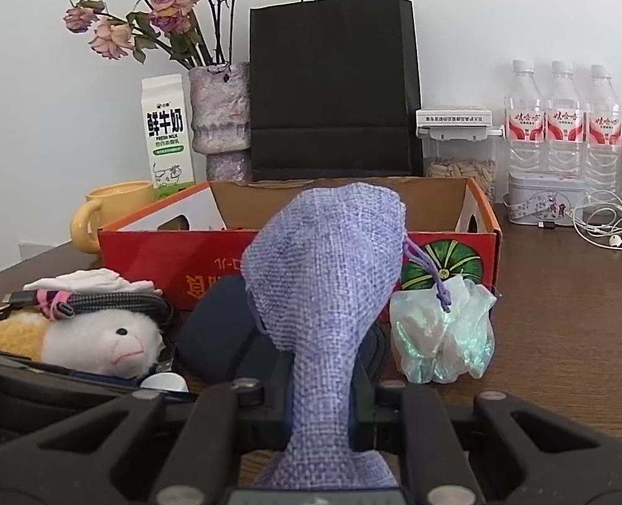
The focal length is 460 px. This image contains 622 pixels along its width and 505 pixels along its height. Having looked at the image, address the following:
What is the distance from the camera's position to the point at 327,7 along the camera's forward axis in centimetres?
62.1

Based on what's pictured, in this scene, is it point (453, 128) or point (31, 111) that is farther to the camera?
point (31, 111)

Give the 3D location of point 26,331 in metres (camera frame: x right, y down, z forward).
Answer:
(-0.167, 0.046, 0.231)

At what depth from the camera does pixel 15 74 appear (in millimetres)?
1089

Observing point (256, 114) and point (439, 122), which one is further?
point (256, 114)

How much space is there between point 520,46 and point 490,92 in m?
0.092

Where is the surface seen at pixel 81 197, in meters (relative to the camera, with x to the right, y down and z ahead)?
(-0.598, -0.142, 1.093)

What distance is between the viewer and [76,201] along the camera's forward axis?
1.105 meters

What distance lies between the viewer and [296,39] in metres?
0.652

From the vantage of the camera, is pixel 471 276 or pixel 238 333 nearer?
pixel 238 333

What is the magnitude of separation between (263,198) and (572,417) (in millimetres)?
443

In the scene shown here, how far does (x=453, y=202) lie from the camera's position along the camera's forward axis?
0.516 metres

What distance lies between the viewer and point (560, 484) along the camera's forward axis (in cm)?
5.3

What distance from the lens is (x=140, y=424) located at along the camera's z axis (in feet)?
0.251

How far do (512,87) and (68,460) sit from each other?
2.409 ft

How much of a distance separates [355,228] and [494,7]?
65.1cm

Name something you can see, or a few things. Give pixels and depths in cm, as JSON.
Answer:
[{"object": "crumpled greenish plastic bag", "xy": [442, 334], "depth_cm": 23.4}, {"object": "black paper bag", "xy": [333, 86], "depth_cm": 64.8}, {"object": "purple burlap pouch", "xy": [324, 278], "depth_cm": 13.7}]

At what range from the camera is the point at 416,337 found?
0.239 meters
